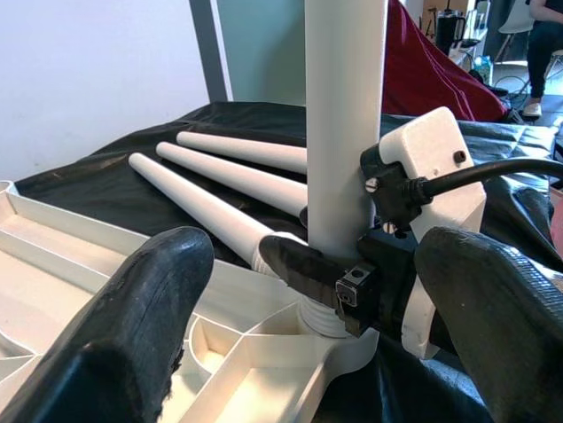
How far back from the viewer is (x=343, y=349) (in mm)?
218

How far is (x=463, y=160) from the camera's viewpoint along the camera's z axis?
0.166 m

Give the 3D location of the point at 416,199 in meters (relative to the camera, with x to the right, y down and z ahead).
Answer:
(0.059, -0.005, 0.155)

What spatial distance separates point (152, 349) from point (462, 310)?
67mm

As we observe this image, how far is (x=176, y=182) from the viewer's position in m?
0.453

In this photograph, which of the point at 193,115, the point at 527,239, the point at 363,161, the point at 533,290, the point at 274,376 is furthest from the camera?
the point at 193,115

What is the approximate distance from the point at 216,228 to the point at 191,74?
62.7cm

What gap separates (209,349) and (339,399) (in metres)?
0.095

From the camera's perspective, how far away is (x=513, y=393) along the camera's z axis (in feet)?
0.214

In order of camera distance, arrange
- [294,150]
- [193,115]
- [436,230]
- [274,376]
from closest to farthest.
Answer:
1. [436,230]
2. [274,376]
3. [294,150]
4. [193,115]

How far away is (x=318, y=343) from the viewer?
0.219 m

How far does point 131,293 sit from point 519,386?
2.84 inches

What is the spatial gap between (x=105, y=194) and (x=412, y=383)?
0.436 meters

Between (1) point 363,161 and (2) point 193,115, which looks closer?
(1) point 363,161

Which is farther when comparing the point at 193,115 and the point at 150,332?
the point at 193,115

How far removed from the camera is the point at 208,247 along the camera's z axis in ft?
0.315

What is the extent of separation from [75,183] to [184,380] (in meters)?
0.421

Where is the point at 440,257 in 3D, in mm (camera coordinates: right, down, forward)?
(40, 12, 90)

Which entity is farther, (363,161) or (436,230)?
(363,161)

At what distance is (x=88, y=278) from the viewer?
12.26 inches

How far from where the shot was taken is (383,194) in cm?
16.9

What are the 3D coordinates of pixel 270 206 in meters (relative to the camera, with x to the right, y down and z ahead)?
(-0.012, -0.006, 0.421)

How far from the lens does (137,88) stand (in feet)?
2.486
